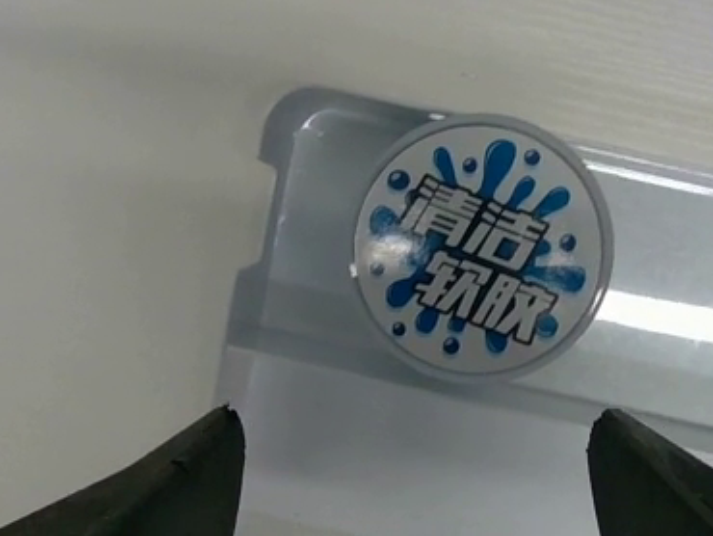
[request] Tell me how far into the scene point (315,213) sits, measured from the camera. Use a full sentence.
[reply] The camera sees point (315,213) at a depth of 9.9 inches.
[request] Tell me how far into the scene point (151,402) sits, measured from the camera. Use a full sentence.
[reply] The camera sees point (151,402) at a depth of 10.5 inches.
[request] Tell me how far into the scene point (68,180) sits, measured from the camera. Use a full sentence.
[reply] The camera sees point (68,180) at a depth of 10.5 inches.
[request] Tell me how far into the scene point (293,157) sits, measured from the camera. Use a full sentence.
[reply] The camera sees point (293,157) at a depth of 10.0 inches.
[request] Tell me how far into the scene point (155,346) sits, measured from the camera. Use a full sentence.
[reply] The camera sees point (155,346) at a depth of 10.5 inches.
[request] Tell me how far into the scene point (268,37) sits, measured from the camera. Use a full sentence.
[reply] The camera sees point (268,37) at a depth of 9.9 inches.
